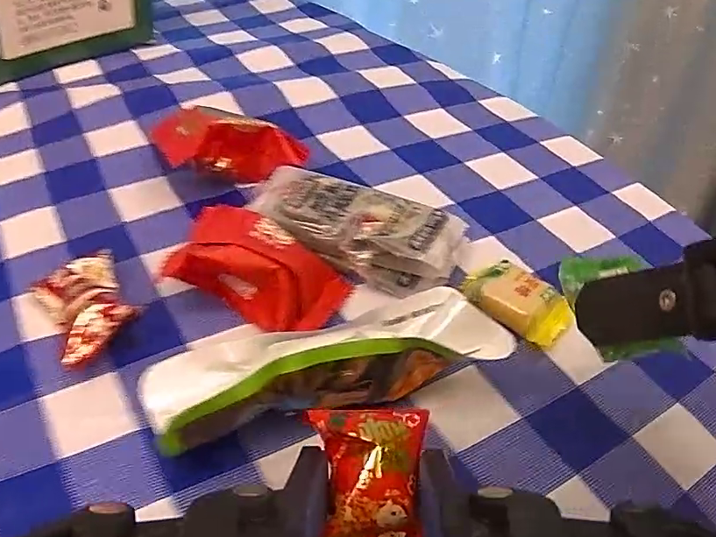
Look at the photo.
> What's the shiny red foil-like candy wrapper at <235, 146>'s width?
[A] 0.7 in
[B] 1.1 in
[B]
